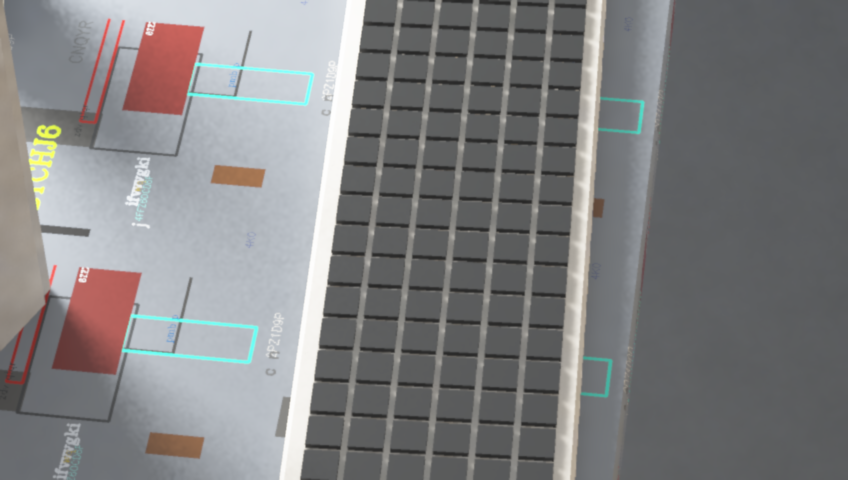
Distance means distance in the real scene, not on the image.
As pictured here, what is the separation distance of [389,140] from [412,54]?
0.061 m

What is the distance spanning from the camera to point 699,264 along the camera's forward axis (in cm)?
246.9

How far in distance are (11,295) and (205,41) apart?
0.677 feet

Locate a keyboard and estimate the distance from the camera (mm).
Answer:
(451, 245), 1480 mm

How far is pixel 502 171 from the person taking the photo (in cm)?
150.9

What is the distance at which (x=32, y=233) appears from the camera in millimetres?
1441

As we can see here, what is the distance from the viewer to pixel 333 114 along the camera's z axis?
5.047ft

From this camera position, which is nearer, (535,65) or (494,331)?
(494,331)

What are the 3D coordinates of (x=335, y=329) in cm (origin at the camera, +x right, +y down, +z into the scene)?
(-4.1, 4.1, 144.4)

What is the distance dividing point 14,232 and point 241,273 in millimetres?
119

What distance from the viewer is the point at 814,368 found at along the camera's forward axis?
239.8 cm

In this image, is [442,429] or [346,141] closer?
[442,429]

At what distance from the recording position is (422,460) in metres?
1.393

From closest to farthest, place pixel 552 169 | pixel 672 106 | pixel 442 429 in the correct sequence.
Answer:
pixel 442 429
pixel 552 169
pixel 672 106

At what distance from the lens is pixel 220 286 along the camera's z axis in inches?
58.44

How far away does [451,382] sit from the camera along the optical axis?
4.666 feet

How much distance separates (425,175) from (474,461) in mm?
173

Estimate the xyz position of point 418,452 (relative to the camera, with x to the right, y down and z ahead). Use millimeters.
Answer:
(-2, 94, 1398)
